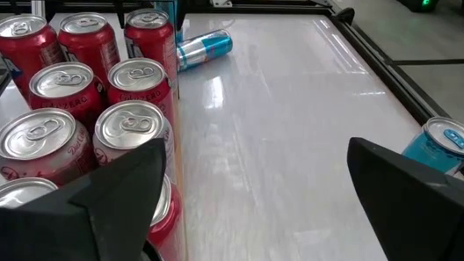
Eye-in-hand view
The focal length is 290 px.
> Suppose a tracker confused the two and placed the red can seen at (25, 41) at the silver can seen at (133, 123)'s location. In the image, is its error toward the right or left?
right
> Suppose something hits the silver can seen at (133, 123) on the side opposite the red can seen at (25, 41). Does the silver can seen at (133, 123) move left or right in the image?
left
